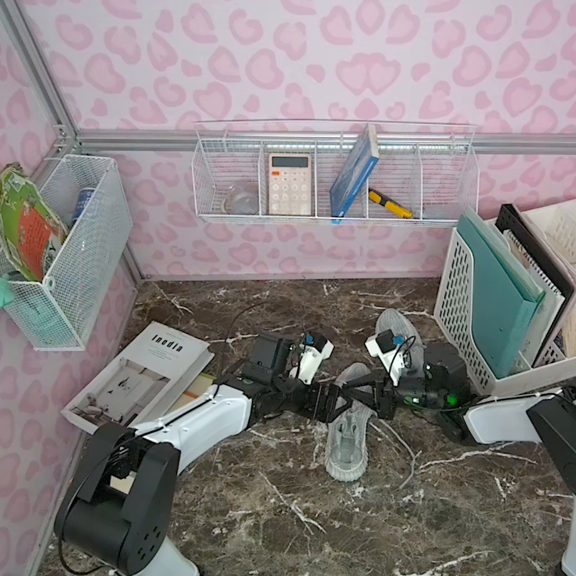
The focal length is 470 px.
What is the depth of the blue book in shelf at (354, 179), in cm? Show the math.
Actual size ≈ 19.3 cm
Edge pixels: (331, 220), (377, 138)
Apparent size = √((377 − 331)² + (220 − 138)²) = 94 px
Distance = focal length × actual size / apparent size = 470 × 19.3 / 94 = 96.5 cm
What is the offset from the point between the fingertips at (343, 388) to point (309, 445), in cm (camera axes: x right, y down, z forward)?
-6.7, 12.3, 6.1
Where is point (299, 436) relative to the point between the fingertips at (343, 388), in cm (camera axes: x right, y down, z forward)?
-8.7, 10.8, 7.4
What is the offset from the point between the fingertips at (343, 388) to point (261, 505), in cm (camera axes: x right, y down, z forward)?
-15.0, 21.3, -1.5
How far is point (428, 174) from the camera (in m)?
1.025
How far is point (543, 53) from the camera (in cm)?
86.0
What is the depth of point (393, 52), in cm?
86.2
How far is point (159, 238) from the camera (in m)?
1.182
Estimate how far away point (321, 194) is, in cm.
104.2
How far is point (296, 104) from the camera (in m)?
0.932
